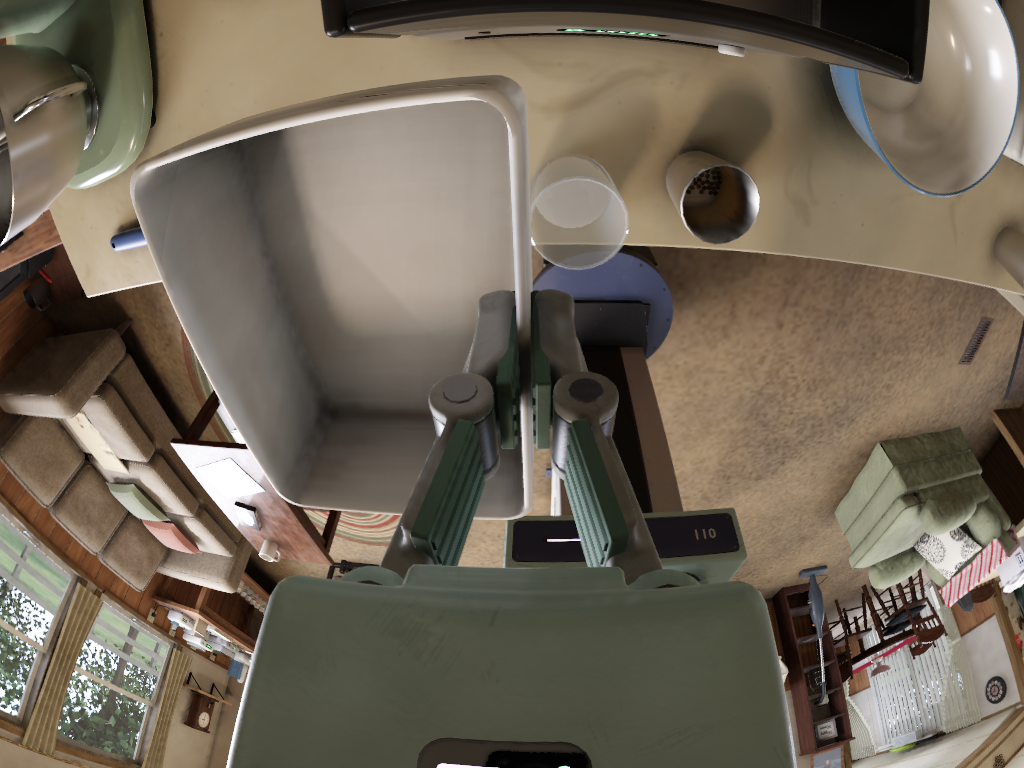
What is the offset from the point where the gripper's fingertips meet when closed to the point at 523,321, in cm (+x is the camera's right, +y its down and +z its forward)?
(-0.1, -0.5, -2.2)

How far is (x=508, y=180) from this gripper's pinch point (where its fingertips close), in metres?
0.058

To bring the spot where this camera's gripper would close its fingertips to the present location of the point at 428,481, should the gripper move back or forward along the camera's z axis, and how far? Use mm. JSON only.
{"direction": "back", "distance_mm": 51}

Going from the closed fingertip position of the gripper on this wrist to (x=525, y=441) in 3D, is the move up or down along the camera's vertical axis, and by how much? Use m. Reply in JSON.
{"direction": "down", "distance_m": 0.029}

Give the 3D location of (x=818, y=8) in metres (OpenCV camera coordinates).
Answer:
(0.180, -0.221, 0.158)

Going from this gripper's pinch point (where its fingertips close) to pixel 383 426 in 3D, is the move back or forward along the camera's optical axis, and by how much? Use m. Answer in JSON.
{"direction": "forward", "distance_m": 0.077}

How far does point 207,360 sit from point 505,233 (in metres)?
0.113

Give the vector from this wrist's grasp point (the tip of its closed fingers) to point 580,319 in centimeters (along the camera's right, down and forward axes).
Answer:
(18.8, -17.1, 112.8)

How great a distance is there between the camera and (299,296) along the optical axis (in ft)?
0.579

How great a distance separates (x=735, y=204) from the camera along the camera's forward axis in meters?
0.355

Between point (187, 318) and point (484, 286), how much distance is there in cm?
10.8

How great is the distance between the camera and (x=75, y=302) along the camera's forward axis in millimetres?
1544

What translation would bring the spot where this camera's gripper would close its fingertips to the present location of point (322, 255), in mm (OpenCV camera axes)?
(-79, -40, 28)

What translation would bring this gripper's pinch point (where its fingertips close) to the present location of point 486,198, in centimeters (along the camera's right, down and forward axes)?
(-1.3, -5.3, 1.2)

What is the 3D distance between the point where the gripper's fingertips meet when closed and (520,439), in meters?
0.075

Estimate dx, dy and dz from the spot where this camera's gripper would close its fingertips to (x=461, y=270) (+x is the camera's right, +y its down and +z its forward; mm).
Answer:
(-23, -32, 31)

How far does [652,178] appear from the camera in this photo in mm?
384

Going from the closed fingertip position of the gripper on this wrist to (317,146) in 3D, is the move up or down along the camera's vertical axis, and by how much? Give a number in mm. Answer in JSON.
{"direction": "up", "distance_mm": 72}

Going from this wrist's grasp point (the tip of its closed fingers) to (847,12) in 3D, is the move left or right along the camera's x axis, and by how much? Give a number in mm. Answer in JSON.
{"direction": "right", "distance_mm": 173}

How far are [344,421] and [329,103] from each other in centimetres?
16.1
